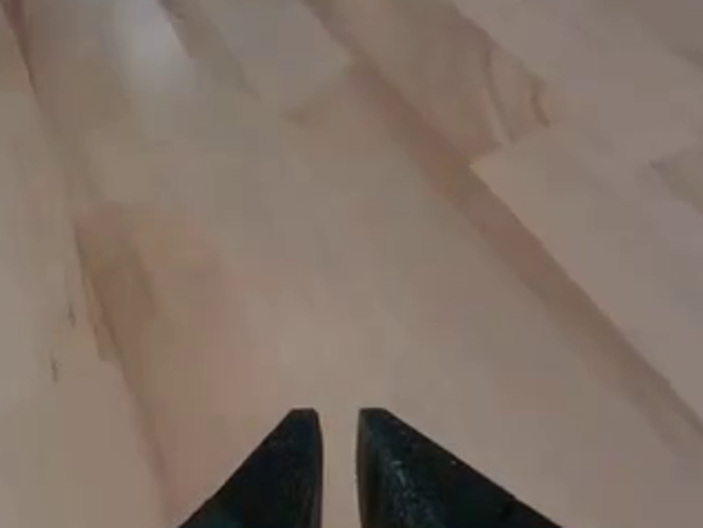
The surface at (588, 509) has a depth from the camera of 17.5cm.
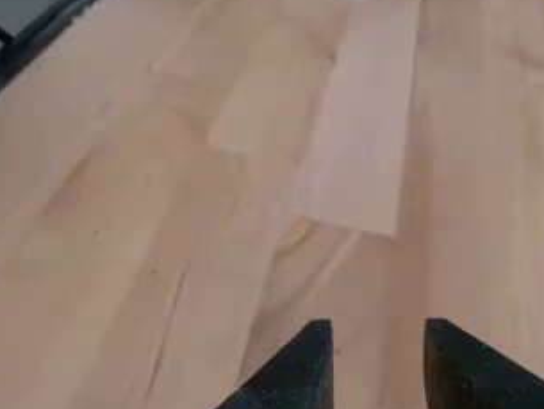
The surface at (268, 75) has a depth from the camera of 32.2cm.
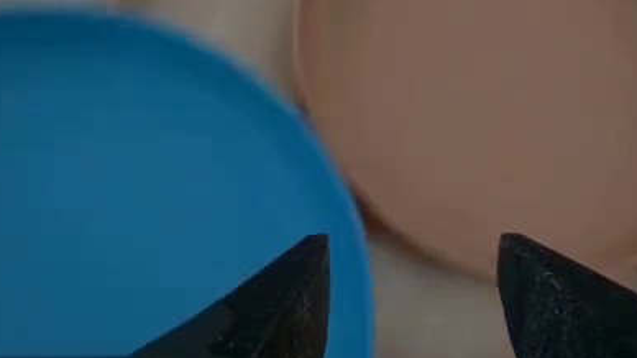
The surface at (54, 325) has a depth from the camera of 17.5cm.
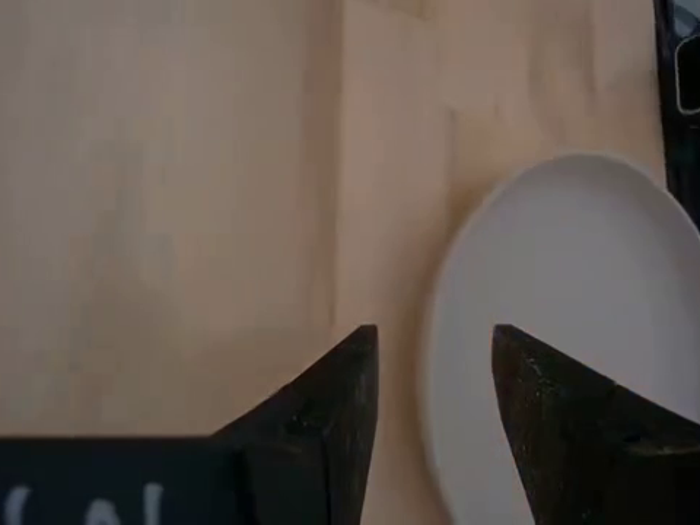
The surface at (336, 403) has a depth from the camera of 6.9cm.
